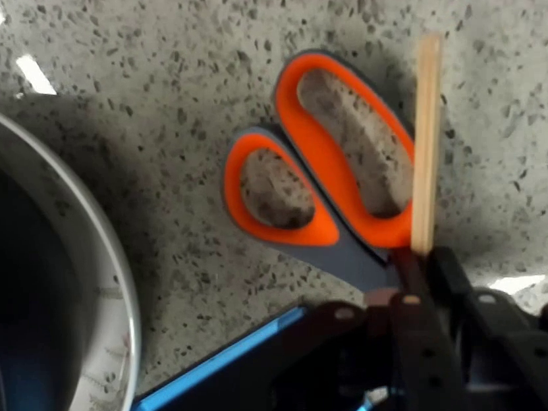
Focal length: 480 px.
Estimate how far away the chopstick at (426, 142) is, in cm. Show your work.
True span ≈ 6.9 cm
Opposite edges: (423, 254), (430, 34)
Span in pixels = sqrt((430 - 423)^2 + (254 - 34)^2) = 220 px
Depth = focal length * true span / span in pixels = 480 * 6.9 / 220 = 15.1 cm
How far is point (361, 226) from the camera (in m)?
0.165
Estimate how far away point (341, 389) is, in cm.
12.3
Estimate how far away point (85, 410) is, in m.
0.218
